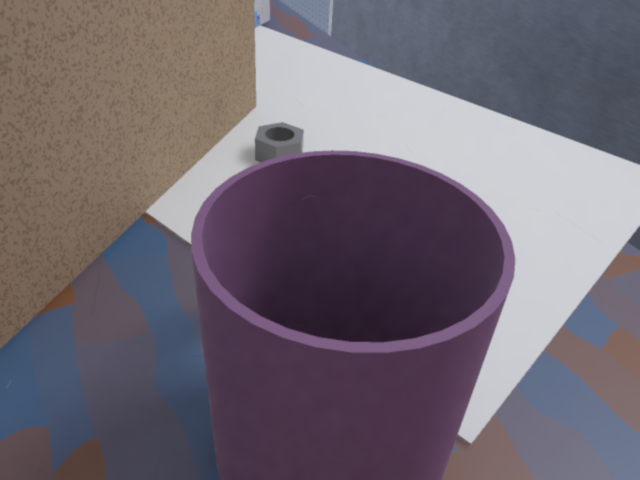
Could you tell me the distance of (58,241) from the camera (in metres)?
0.271

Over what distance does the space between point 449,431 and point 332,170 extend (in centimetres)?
9.3

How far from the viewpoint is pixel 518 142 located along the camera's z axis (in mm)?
434

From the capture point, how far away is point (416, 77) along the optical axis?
41.49 inches

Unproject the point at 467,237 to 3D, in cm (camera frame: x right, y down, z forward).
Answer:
(4.8, -0.1, 18.2)

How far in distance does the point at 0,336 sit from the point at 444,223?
0.656 ft

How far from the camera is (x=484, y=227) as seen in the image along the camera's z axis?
0.564 ft

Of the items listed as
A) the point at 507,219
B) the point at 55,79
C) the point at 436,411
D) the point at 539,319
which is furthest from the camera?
the point at 507,219

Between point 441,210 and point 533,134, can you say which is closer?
point 441,210

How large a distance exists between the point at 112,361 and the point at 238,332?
14.1cm

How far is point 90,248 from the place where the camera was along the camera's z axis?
0.296m

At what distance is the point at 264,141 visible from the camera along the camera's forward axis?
0.379 meters

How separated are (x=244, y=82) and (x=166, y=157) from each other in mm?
112

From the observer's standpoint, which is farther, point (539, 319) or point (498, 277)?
point (539, 319)

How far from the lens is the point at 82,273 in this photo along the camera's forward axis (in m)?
0.296

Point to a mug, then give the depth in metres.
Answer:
(348, 283), 0.230 metres

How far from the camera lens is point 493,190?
37.7 cm

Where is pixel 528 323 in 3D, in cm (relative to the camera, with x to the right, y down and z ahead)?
(10.4, 4.2, 28.2)
